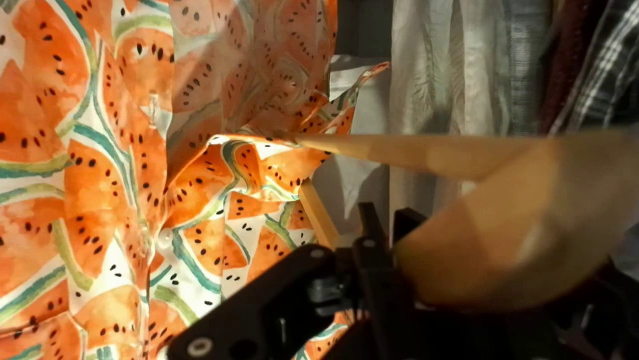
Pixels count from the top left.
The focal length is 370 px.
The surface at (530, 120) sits 253 mm from the camera.
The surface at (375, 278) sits 98 mm from the camera.
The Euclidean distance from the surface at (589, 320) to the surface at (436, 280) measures 42 mm.
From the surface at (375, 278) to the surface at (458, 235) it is 29 mm.
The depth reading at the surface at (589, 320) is 101 mm.
